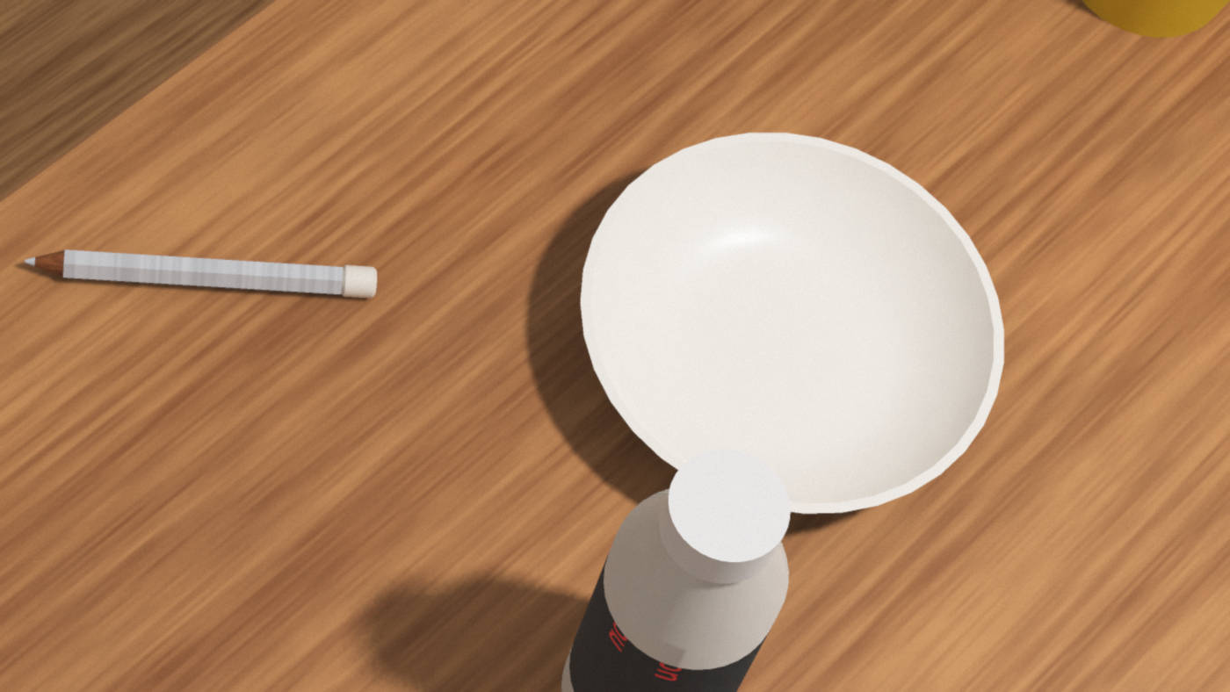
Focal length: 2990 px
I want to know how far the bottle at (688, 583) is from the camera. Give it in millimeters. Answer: 730 millimeters.
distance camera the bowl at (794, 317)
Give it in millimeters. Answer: 888 millimeters.
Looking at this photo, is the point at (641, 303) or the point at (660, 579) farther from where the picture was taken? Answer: The point at (641, 303).
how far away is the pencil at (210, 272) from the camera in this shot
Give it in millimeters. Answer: 858 millimeters.
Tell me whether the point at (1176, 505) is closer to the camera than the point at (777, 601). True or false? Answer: False.
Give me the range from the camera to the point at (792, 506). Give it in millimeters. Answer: 834 millimeters.
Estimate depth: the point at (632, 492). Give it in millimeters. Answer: 857 millimeters.
